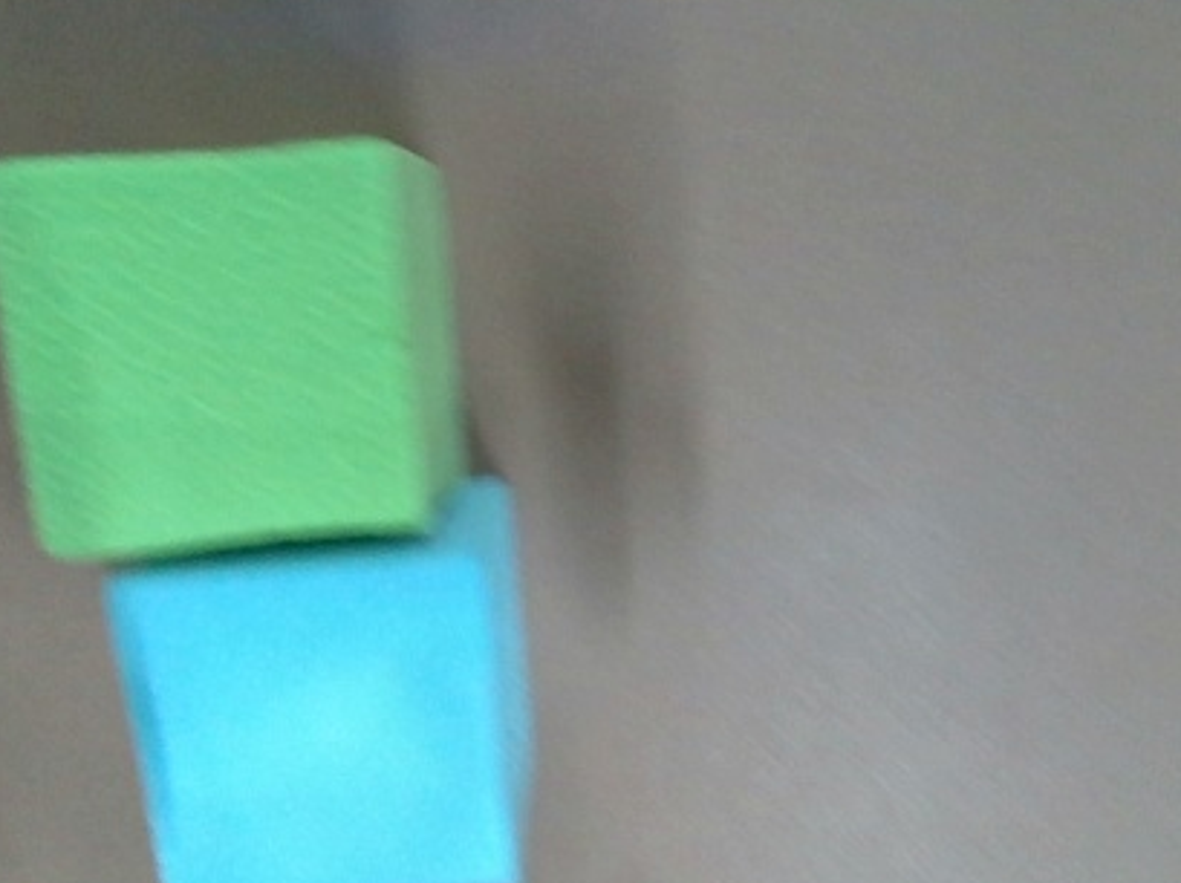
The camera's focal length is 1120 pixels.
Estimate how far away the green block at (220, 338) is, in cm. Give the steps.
Real span ≈ 5.7 cm
Edges: (205, 155), (237, 546)
Span in the image = sqrt((237 - 205)^2 + (546 - 155)^2) = 392 px
Distance from the camera = focal length * real span / span in the image = 1120 * 5.7 / 392 = 16.3 cm
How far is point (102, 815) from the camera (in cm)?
25.0
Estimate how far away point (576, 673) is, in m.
0.24
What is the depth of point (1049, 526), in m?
0.23
